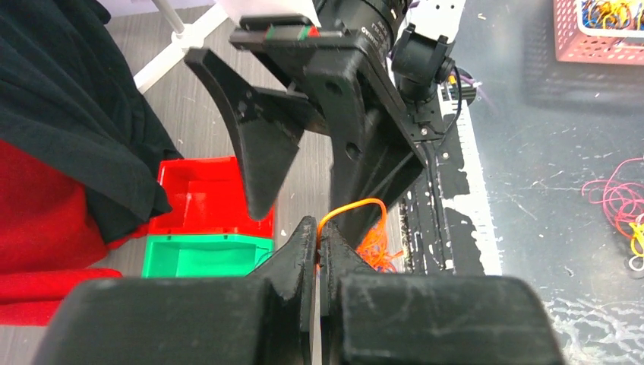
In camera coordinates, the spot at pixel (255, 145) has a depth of 9 inches.
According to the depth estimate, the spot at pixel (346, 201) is 7 inches from the camera.
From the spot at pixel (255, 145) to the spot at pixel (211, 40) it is 23 inches.
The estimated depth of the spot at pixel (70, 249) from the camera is 17 inches.
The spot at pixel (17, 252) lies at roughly 14 inches from the camera.
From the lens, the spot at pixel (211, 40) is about 27 inches away.
